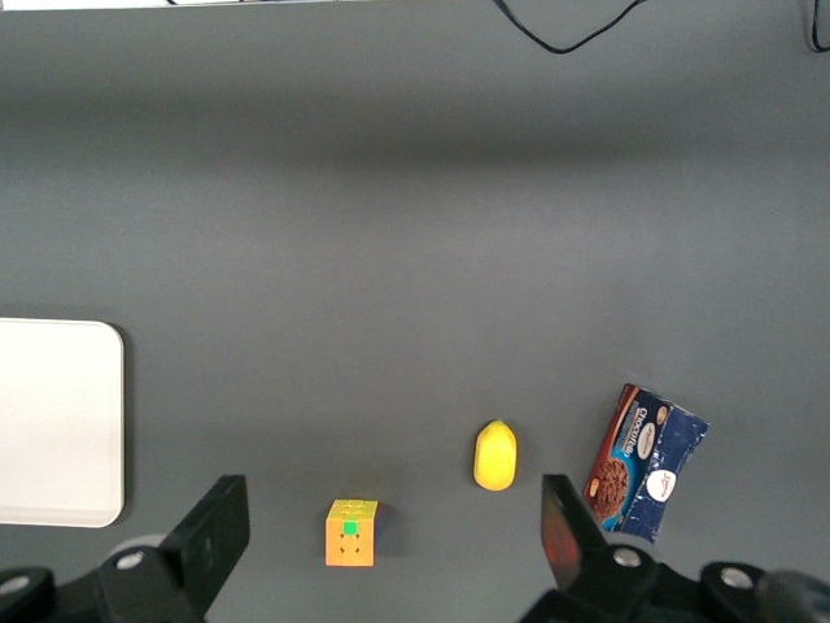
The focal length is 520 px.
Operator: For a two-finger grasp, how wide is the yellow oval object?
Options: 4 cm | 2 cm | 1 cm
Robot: 4 cm
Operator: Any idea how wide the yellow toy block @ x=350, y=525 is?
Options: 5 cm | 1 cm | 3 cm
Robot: 5 cm
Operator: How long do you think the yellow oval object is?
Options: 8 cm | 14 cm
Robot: 8 cm
